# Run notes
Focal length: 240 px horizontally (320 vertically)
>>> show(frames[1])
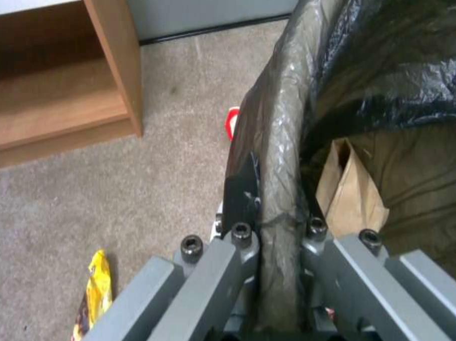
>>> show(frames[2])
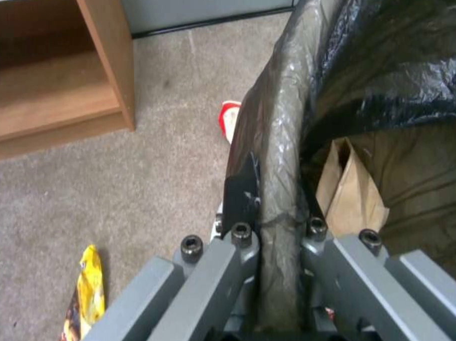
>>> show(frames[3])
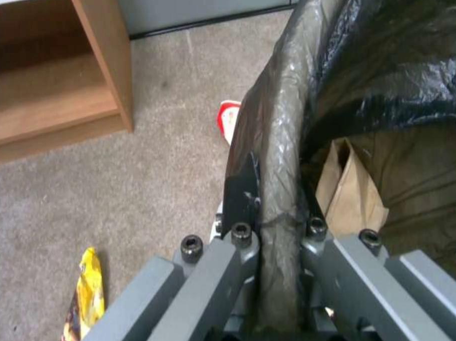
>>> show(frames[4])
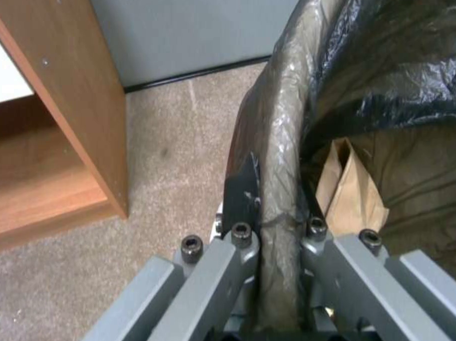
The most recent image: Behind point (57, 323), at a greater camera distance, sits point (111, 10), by 5.1 inches.
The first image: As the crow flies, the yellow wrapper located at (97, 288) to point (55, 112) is 14.4 inches.
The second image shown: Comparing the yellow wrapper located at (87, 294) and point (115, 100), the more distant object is point (115, 100).
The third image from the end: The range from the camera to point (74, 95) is 23.9 inches.
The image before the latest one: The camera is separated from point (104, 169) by 23.4 inches.
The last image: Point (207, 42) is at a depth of 27.0 inches.
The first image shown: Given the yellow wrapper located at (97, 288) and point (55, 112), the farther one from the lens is point (55, 112).
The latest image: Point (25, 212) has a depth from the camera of 18.8 inches.
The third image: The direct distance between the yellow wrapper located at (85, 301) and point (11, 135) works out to 14.1 inches.
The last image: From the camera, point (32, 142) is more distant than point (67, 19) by 5.7 inches.
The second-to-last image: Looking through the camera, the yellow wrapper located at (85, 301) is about 16.9 inches away.
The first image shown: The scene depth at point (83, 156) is 24.7 inches.
